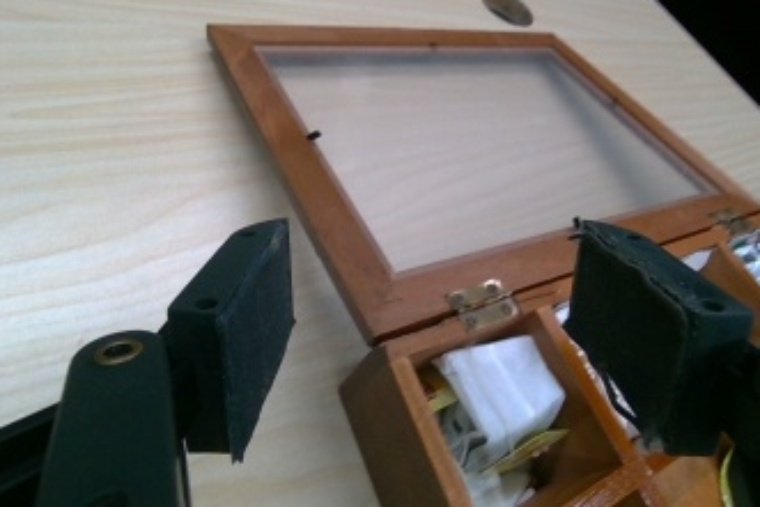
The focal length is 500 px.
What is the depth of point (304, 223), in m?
0.185
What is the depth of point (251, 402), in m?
0.079
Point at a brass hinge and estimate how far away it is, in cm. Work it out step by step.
Position in the image: (485, 306)
Opposite edges: (478, 286), (489, 323)
Size in pixels = √((489 - 478)² + (323 - 286)²) = 39 px
Real size ≈ 1.4 cm
Depth = focal length · real size / size in pixels = 500 · 1.4 / 39 = 17.9 cm
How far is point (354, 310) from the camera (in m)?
0.162
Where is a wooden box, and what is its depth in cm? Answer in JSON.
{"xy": [455, 138], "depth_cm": 29.7}
